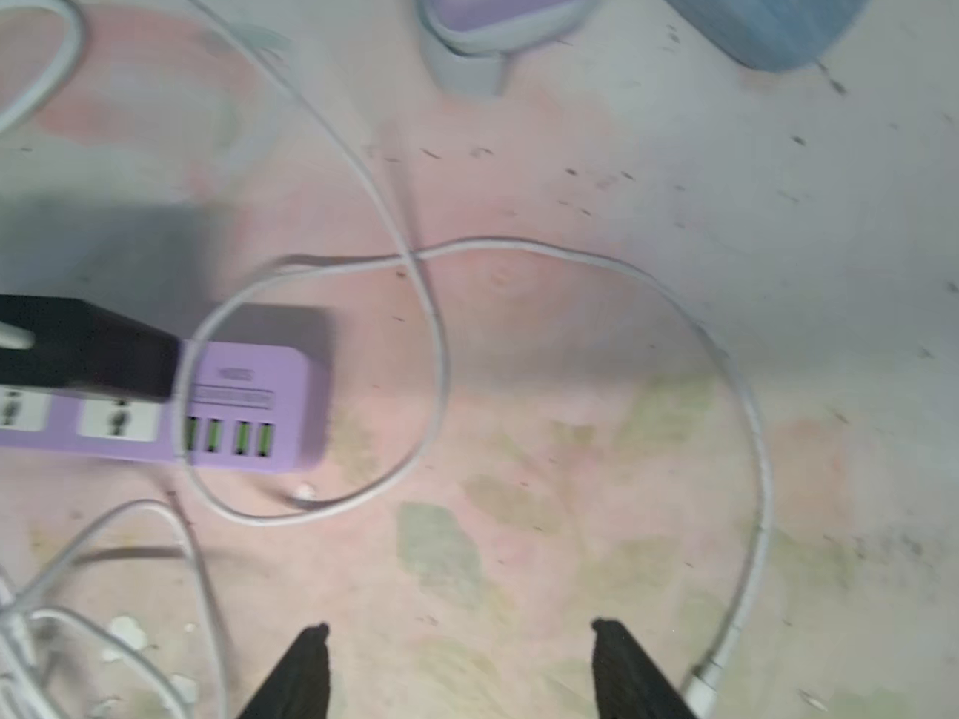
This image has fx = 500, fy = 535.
does the purple power strip seen at 258,388 fall within 9.5 cm of gripper tips Answer: no
Along the gripper's pointing direction, how far is the fingertip plane from the black adapter seen at 99,353? Tell me briefly. Answer: About 8.7 cm.
Where's the black adapter seen at 99,353 relative to the claw, left or right? Tell me briefly. Answer: Left, as far as I can tell.
Robot, how far up or down in your own frame do you need to shift to line up with the black adapter seen at 99,353? Tell me briefly. Answer: Go 1.4 cm up.
